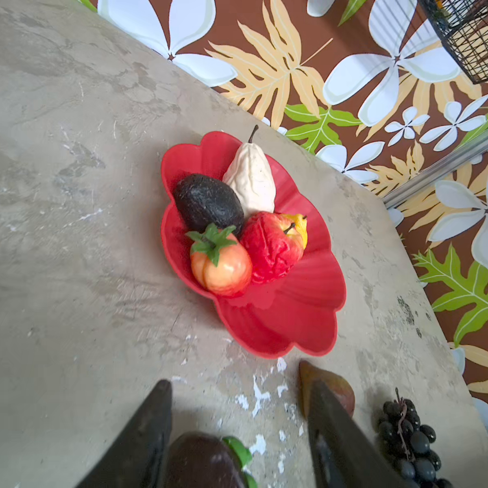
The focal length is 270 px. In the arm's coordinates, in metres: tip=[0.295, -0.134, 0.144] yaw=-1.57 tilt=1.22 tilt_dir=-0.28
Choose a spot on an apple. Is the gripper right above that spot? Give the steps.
Apple: pixel (270, 247)
Spot straight below the gripper: (112, 435)
Error right in the picture: about 0.094 m
Error up in the picture: about 0.145 m
Picture right, in the arm's axes = (cos(yaw), sin(yaw)) = (cos(-1.57), sin(-1.57)) = (0.001, -1.000)
Picture up, in the arm's axes = (-sin(yaw), cos(yaw)) = (1.000, 0.001)
Move = error right * picture right + error up * picture up = 0.094 * (0.001, -1.000) + 0.145 * (1.000, 0.001) = (0.145, -0.094) m
Goal = tip + move = (0.295, -0.134) + (0.145, -0.094) = (0.440, -0.228) m
Length of the move = sqrt(0.145^2 + (-0.094)^2) = 0.173 m
Lined up (within 0.02 m)? 0.173 >= 0.02, so no
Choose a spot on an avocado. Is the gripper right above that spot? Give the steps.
Avocado: pixel (207, 202)
Spot straight below the gripper: (112, 435)
Error right in the picture: about 0.023 m
Error up in the picture: about 0.167 m
Picture right, in the arm's axes = (cos(yaw), sin(yaw)) = (cos(-1.57), sin(-1.57)) = (0.001, -1.000)
Picture up, in the arm's axes = (-sin(yaw), cos(yaw)) = (1.000, 0.001)
Move = error right * picture right + error up * picture up = 0.023 * (0.001, -1.000) + 0.167 * (1.000, 0.001) = (0.167, -0.023) m
Goal = tip + move = (0.295, -0.134) + (0.167, -0.023) = (0.462, -0.157) m
Length of the move = sqrt(0.167^2 + (-0.023)^2) = 0.169 m
Lined up (within 0.02 m)? 0.169 >= 0.02, so no
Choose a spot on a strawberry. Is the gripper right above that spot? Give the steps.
Strawberry: pixel (221, 266)
Spot straight below the gripper: (112, 435)
Error right in the picture: about 0.040 m
Error up in the picture: about 0.105 m
Picture right, in the arm's axes = (cos(yaw), sin(yaw)) = (cos(-1.57), sin(-1.57)) = (0.001, -1.000)
Picture up, in the arm's axes = (-sin(yaw), cos(yaw)) = (1.000, 0.001)
Move = error right * picture right + error up * picture up = 0.040 * (0.001, -1.000) + 0.105 * (1.000, 0.001) = (0.105, -0.040) m
Goal = tip + move = (0.295, -0.134) + (0.105, -0.040) = (0.400, -0.174) m
Length of the move = sqrt(0.105^2 + (-0.040)^2) = 0.112 m
Lined up (within 0.02 m)? 0.112 >= 0.02, so no
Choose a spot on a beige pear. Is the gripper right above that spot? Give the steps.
Beige pear: pixel (251, 177)
Spot straight below the gripper: (112, 435)
Error right in the picture: about 0.066 m
Error up in the picture: about 0.217 m
Picture right, in the arm's axes = (cos(yaw), sin(yaw)) = (cos(-1.57), sin(-1.57)) = (0.001, -1.000)
Picture up, in the arm's axes = (-sin(yaw), cos(yaw)) = (1.000, 0.001)
Move = error right * picture right + error up * picture up = 0.066 * (0.001, -1.000) + 0.217 * (1.000, 0.001) = (0.217, -0.066) m
Goal = tip + move = (0.295, -0.134) + (0.217, -0.066) = (0.512, -0.200) m
Length of the move = sqrt(0.217^2 + (-0.066)^2) = 0.227 m
Lined up (within 0.02 m)? 0.227 >= 0.02, so no
